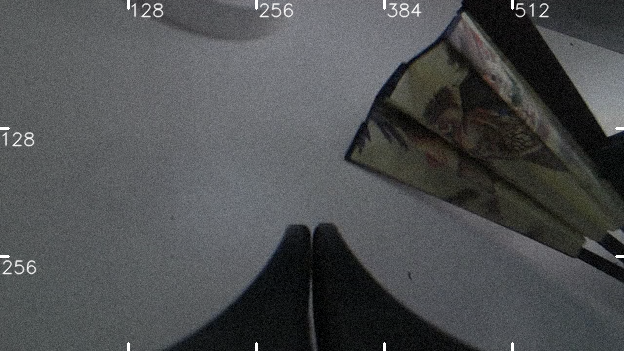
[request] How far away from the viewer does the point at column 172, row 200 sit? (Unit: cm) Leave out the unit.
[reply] 25.6
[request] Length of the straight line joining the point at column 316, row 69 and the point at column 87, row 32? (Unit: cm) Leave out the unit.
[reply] 18.5
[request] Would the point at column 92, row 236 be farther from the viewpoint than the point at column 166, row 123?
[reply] no
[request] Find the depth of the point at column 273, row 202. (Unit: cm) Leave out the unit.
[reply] 28.0
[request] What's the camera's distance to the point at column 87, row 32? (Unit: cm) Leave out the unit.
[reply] 32.0
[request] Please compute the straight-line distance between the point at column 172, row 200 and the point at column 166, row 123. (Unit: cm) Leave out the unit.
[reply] 6.2
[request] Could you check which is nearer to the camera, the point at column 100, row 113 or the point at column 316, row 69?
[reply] point at column 100, row 113
